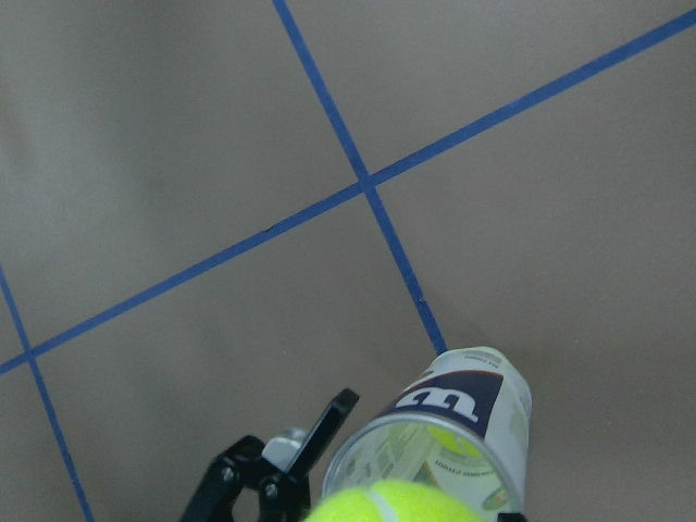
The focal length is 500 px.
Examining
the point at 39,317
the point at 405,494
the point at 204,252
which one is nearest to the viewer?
the point at 405,494

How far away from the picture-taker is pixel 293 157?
424 mm

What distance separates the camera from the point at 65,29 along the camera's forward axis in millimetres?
493

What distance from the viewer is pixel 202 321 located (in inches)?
17.92

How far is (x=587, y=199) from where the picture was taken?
1.166ft

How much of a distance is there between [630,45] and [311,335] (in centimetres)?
32.0

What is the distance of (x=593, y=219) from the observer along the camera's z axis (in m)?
0.35

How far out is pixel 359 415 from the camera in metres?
0.41

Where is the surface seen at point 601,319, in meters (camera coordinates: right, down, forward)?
(0.179, 0.043, 0.355)

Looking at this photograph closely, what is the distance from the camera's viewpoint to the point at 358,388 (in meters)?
0.41

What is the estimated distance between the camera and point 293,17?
42.0cm

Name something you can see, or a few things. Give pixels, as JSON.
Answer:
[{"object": "can", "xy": [451, 440]}]

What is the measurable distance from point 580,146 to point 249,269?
0.28 meters

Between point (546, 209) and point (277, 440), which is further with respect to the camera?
point (546, 209)

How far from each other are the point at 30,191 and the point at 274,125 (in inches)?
11.01

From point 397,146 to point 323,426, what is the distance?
26.2 cm

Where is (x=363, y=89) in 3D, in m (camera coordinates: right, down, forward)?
(0.012, -0.136, 0.403)

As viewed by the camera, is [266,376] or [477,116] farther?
[266,376]
